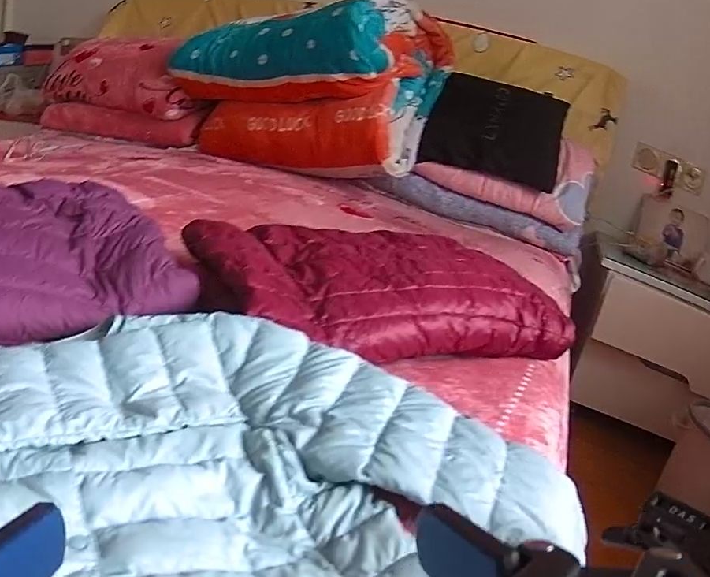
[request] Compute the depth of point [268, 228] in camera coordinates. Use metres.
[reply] 0.724
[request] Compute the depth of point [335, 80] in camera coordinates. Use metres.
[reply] 1.290
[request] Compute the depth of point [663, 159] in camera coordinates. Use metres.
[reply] 1.583
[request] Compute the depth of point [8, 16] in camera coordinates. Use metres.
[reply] 2.184
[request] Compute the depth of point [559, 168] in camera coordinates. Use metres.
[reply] 1.399
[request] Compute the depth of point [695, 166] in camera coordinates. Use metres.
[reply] 1.550
